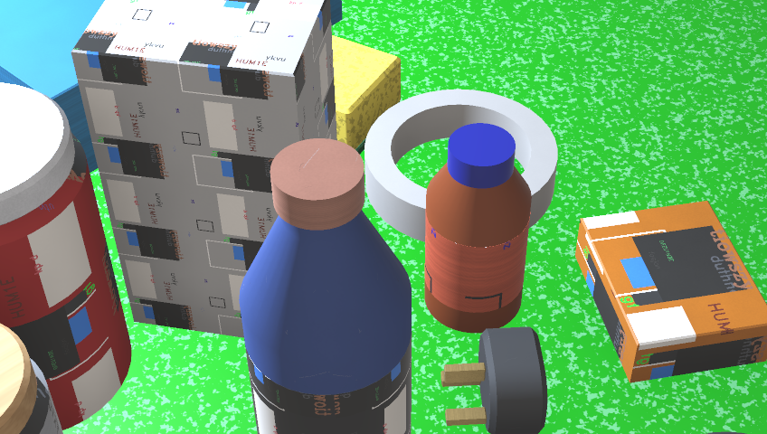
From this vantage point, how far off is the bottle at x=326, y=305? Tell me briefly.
39.2 centimetres.
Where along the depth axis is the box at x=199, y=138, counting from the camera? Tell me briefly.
That's 49.6 centimetres.
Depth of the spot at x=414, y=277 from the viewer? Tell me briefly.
60.9 centimetres from the camera.
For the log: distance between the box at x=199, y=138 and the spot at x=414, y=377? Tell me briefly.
Best guess: 15.6 centimetres.
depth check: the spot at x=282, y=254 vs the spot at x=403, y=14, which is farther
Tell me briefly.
I'd go with the spot at x=403, y=14.
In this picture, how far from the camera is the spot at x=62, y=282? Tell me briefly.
Roughly 48.5 centimetres.
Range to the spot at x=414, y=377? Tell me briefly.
Roughly 56.2 centimetres.
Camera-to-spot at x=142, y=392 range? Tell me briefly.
Roughly 55.7 centimetres from the viewpoint.
